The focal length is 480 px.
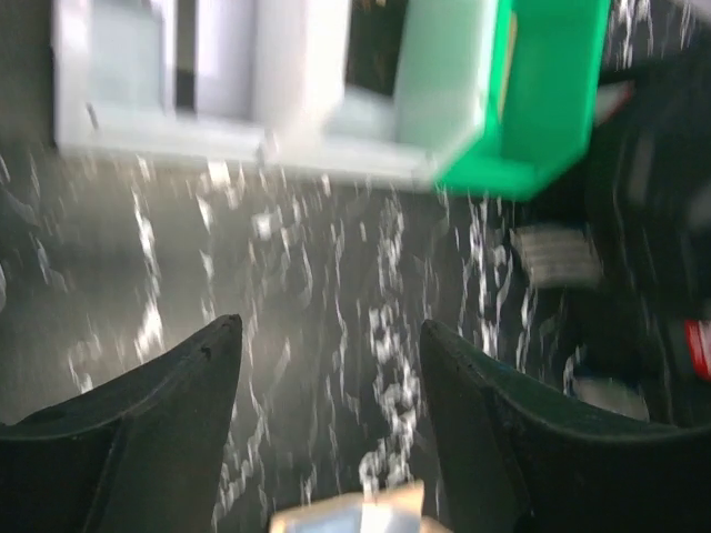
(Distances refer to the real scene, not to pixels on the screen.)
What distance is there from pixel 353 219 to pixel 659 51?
44.0 cm

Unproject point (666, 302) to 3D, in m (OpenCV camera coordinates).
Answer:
(0.259, 0.030, 0.407)

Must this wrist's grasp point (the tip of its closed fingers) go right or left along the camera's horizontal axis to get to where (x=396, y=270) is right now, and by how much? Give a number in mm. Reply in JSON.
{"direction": "right", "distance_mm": 42}

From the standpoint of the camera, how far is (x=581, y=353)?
1.842 ft

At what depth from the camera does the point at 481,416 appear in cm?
8.8

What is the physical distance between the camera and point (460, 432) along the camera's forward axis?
0.335 ft

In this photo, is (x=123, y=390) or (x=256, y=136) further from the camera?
(x=256, y=136)

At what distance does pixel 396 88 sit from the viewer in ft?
1.206

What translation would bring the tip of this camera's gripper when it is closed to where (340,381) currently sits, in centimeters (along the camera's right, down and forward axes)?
(-0.4, 7.3, 23.7)

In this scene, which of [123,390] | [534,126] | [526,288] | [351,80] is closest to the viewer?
[123,390]

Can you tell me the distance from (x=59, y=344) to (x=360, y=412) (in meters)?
0.234

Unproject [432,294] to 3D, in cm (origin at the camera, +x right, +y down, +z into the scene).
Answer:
(6.8, 2.5, 42.8)

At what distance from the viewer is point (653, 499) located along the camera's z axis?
1.86 inches

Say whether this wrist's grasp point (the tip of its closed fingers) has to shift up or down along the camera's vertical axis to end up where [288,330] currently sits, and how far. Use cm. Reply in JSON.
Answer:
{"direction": "down", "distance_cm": 2.8}

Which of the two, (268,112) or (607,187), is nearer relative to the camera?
(268,112)

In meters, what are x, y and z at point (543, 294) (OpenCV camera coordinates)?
(0.200, 0.030, 0.519)

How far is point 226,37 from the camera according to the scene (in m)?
0.292

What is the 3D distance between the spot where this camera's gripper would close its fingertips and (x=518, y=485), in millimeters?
85

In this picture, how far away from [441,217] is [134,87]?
25.9 cm

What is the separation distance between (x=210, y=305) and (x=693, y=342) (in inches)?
15.74

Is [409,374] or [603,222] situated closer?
[603,222]

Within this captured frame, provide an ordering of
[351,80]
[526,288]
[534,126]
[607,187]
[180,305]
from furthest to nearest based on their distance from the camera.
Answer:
1. [526,288]
2. [534,126]
3. [607,187]
4. [351,80]
5. [180,305]

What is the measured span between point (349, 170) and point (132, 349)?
180 millimetres

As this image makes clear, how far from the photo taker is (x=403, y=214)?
398mm

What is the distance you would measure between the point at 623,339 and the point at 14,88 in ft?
1.717

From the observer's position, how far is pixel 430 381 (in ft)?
0.441

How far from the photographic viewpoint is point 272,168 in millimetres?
328
